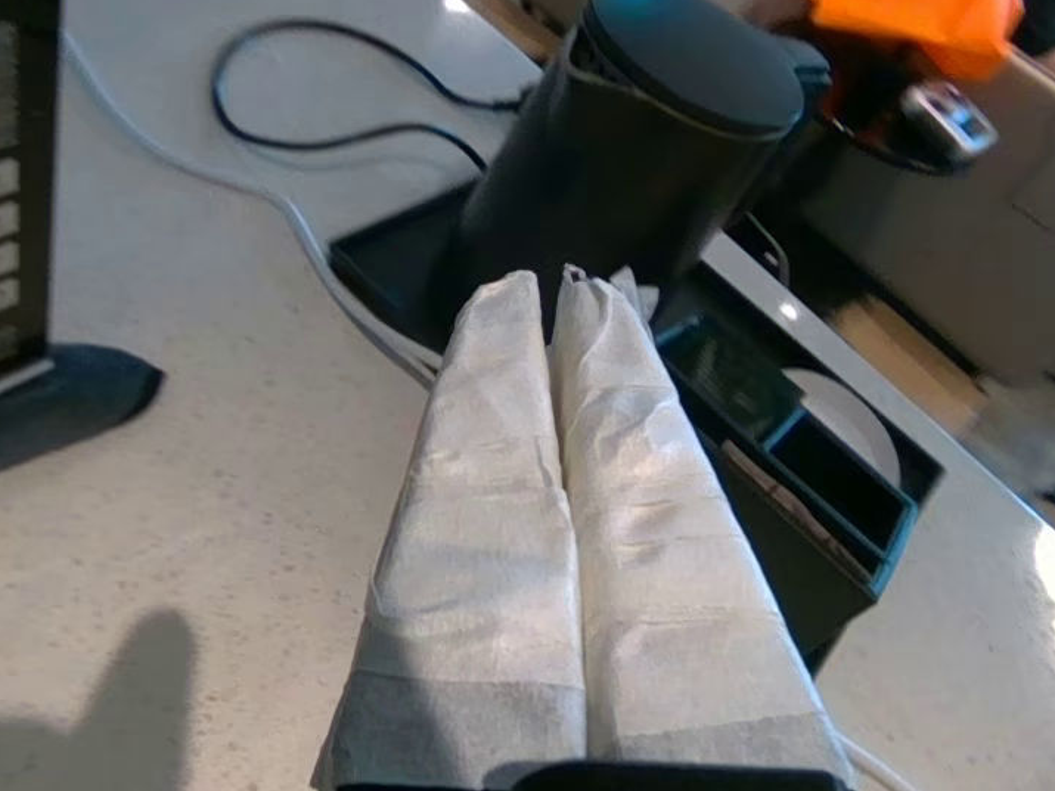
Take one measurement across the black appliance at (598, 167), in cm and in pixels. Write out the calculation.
Actual span ≈ 11.3 cm
Endpoints: (516, 119), (710, 234)
Span in pixels = sqrt((710 - 516)^2 + (234 - 119)^2) = 226 px
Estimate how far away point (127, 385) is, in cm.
46.1
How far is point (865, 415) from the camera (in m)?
0.611
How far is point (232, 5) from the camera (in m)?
0.741
